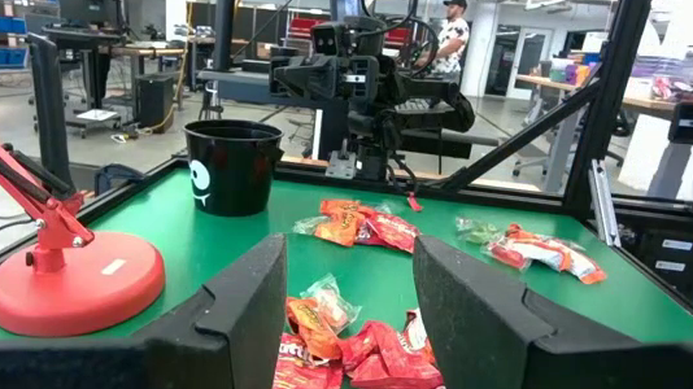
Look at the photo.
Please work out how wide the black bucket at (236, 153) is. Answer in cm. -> 11.3 cm.
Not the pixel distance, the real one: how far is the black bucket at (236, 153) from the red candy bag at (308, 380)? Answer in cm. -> 32.6 cm.
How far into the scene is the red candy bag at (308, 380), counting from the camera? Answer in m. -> 0.309 m.
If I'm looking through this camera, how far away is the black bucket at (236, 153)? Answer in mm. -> 561 mm.
